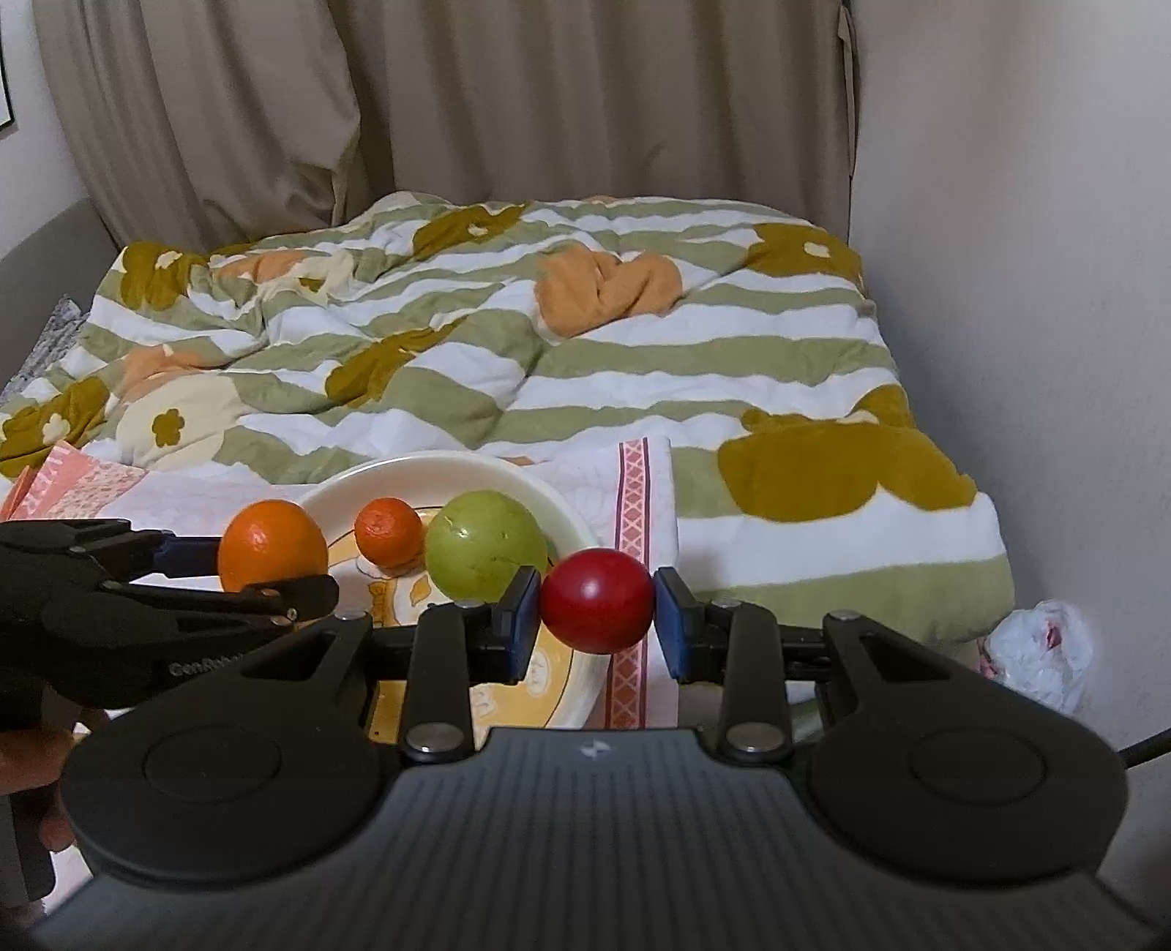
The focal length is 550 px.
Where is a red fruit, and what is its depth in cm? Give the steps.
Pixel: (595, 595)
Endpoints: (597, 548), (597, 653)
Size in pixels = 653 − 548 = 105 px
Physical size ≈ 2.7 cm
Distance from the camera = focal length × physical size / size in pixels = 550 × 2.7 / 105 = 14.1 cm
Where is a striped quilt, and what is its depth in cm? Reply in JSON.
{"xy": [534, 331], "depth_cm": 72.3}
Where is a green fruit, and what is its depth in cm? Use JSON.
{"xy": [481, 536], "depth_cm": 22.7}
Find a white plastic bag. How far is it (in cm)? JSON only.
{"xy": [1038, 652], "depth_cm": 41.3}
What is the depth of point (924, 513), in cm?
36.0
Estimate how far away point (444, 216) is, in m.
1.055
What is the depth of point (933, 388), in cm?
78.1
